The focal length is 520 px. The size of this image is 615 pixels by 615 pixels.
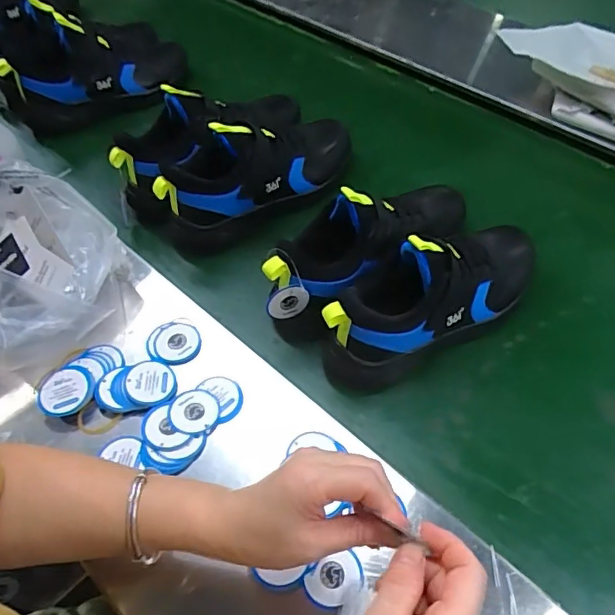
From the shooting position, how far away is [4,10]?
33.76 inches

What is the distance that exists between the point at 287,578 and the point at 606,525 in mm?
289

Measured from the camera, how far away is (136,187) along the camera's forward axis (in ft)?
2.145

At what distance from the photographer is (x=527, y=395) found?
543 mm

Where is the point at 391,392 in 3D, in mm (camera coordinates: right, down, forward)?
(89, 90, 549)

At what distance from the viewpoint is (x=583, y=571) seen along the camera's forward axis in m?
0.441

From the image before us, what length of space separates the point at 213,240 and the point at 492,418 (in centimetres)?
38.3

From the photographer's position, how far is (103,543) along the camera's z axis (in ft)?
1.164

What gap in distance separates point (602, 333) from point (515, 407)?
0.149m

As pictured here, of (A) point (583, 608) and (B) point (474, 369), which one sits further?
(B) point (474, 369)

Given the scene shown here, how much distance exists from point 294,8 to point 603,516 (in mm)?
940

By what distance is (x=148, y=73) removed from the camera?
32.09 inches

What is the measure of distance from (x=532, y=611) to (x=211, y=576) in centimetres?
27.4

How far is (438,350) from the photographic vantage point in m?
0.574

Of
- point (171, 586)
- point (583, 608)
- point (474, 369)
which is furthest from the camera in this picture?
point (474, 369)

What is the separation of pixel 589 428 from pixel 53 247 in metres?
0.577

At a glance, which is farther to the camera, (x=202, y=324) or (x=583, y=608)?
(x=202, y=324)

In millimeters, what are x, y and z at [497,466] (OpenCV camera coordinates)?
(181, 152, 496)

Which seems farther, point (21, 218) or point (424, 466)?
point (21, 218)

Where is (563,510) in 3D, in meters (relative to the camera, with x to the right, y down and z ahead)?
(0.233, 0.185, 0.471)

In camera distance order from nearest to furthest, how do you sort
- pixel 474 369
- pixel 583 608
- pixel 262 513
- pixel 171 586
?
pixel 262 513
pixel 583 608
pixel 171 586
pixel 474 369

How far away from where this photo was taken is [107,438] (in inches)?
19.09

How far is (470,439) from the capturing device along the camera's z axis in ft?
1.675
